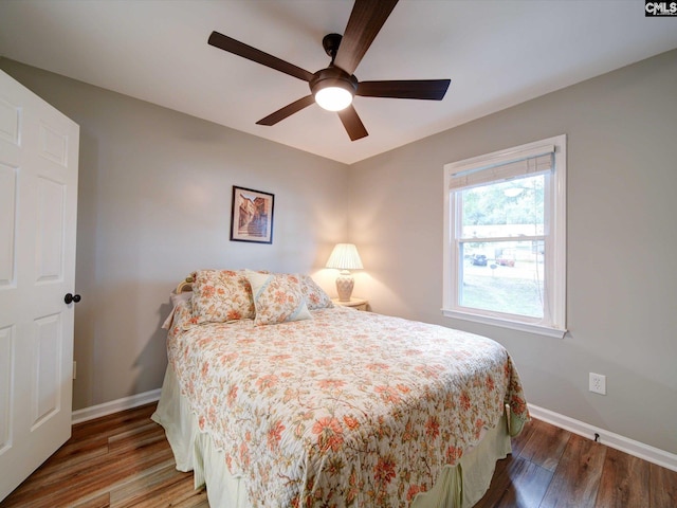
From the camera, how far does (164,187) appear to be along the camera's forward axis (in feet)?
7.88

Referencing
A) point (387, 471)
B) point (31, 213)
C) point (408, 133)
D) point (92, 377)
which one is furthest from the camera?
point (408, 133)

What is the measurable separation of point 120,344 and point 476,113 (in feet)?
11.8

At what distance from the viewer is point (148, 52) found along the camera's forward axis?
1.78 m

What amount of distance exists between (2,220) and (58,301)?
58 cm

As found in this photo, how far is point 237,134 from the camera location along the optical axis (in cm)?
281

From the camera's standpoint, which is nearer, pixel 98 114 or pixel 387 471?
pixel 387 471

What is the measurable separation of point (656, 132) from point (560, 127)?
52 centimetres

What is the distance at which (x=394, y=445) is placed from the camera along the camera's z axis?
938 mm

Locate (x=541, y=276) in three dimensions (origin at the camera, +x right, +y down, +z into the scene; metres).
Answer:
(1.62, 0.18, 2.20)

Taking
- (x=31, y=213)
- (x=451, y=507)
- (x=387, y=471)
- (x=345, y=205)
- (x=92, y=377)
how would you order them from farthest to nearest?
(x=345, y=205) → (x=92, y=377) → (x=31, y=213) → (x=451, y=507) → (x=387, y=471)

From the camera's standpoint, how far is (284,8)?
1.45m

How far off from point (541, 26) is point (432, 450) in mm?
2237

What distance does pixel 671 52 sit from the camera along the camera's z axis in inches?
66.5

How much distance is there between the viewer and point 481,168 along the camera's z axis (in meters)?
2.51

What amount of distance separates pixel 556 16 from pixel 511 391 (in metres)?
2.11

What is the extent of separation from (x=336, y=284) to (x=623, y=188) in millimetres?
2559

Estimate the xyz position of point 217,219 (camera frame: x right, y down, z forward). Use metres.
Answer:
(-1.19, -0.34, 2.69)

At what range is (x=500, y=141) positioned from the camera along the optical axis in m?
2.40

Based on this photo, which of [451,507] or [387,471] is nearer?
[387,471]

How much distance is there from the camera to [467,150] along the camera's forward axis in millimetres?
2615

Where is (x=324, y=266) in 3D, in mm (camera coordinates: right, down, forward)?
(-185, 157, 3549)

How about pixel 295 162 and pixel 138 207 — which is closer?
pixel 138 207
